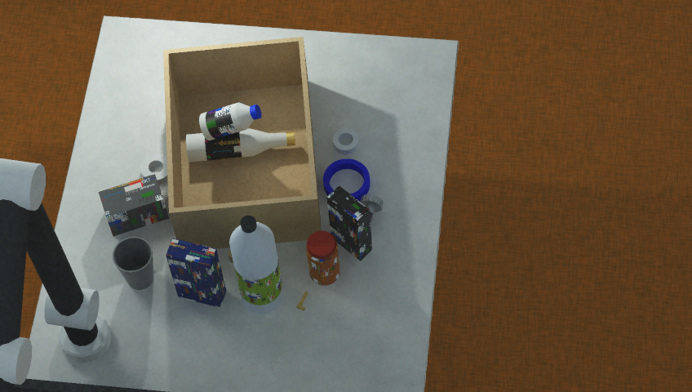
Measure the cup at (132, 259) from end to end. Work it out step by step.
Physical span ≈ 10.7 cm
Opposite edges: (131, 237), (134, 288)
Span in pixels = sqrt((134 - 131)^2 + (288 - 237)^2) = 51 px
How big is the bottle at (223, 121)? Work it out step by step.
Physical span ≈ 13.3 cm
Opposite edges: (201, 128), (260, 110)
Span in pixels = sqrt((260 - 201)^2 + (128 - 110)^2) = 62 px
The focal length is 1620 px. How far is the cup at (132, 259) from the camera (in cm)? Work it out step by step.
Distance = focal length * physical span / span in pixels = 1620 * 10.7 / 51 = 339.9 cm
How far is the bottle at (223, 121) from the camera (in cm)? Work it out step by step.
Distance = focal length * physical span / span in pixels = 1620 * 13.3 / 62 = 347.5 cm
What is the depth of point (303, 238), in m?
3.400
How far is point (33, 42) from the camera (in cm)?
455.7
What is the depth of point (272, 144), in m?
3.483
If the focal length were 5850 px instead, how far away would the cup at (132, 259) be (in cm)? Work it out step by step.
Distance = focal length * physical span / span in pixels = 5850 * 10.7 / 51 = 1227.4 cm
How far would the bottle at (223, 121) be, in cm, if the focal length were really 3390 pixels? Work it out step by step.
Distance = focal length * physical span / span in pixels = 3390 * 13.3 / 62 = 727.2 cm
